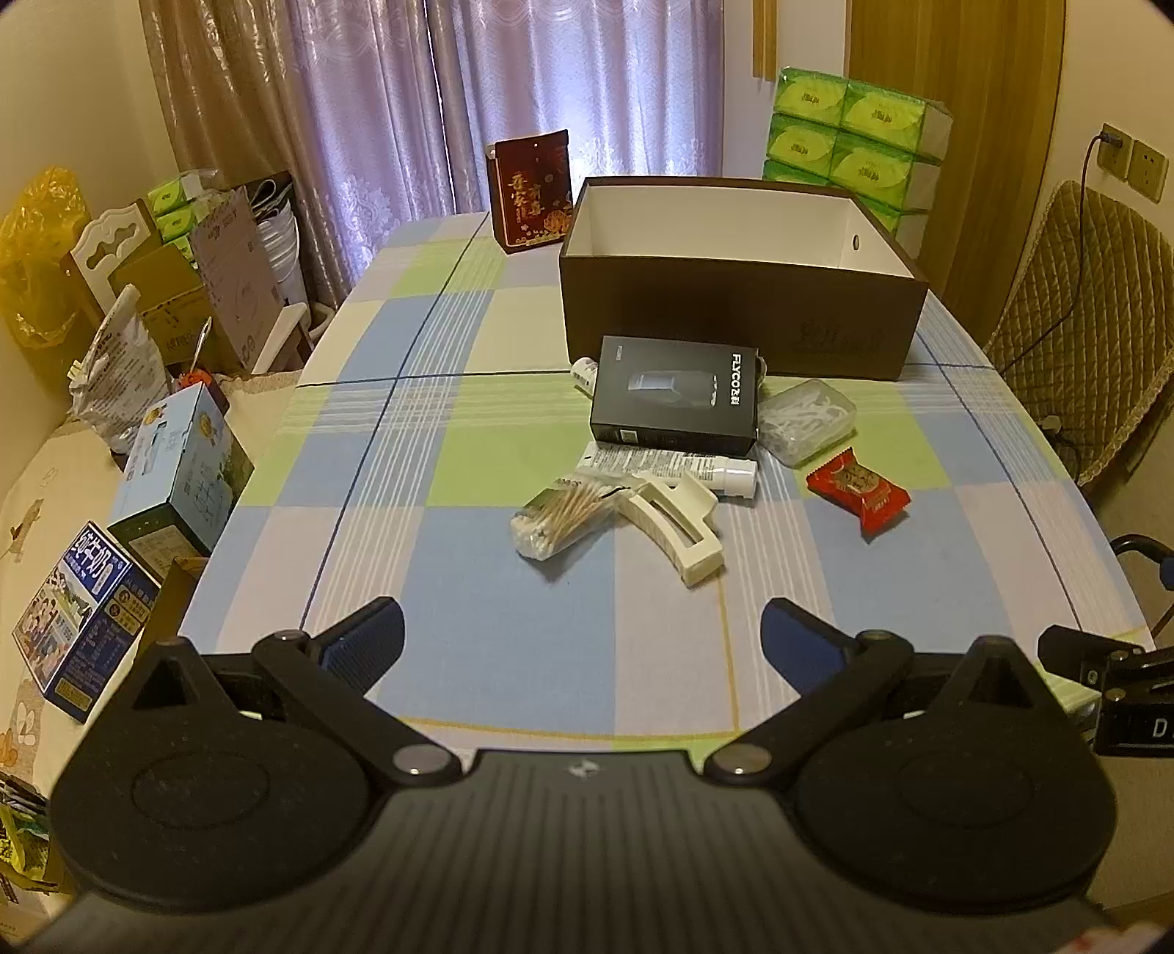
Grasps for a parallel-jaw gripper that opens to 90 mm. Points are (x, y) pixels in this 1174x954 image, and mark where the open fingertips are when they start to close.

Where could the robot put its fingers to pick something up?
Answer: [[605, 557], [610, 469]]

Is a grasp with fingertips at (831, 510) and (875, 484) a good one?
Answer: Yes

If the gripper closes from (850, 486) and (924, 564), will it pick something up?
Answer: No

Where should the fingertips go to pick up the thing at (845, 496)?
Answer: [[819, 461], [891, 535]]

